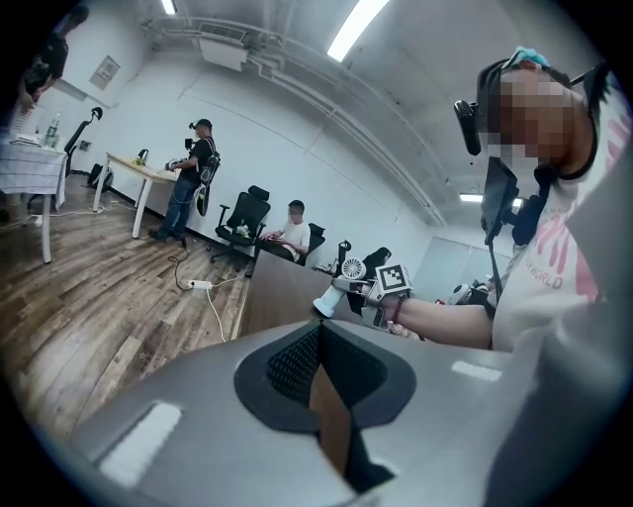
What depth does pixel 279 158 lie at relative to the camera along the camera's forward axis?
2199mm

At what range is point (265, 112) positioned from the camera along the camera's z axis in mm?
1910

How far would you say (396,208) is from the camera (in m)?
3.20

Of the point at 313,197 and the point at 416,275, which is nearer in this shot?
the point at 313,197

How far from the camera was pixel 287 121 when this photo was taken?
2.06 meters

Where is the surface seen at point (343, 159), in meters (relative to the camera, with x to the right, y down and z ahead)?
(0.467, -1.646, 2.555)

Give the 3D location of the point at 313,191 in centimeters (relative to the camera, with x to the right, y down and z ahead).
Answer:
(-10.2, -97.3, 250.6)

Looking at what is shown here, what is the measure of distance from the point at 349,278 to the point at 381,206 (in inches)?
122.17

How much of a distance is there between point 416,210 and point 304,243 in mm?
3320

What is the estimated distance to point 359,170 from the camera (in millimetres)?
2709

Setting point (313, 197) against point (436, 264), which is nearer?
point (313, 197)

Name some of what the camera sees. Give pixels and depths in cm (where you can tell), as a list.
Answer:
- white table (137, 169)
- fan (353, 267): 39.3 cm

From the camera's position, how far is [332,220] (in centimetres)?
274.2

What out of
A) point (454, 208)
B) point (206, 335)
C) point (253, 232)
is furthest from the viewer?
point (454, 208)

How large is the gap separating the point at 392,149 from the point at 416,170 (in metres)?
0.86

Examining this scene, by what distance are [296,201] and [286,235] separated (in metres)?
0.50

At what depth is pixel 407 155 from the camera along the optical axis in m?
2.78

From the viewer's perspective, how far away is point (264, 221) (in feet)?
7.74
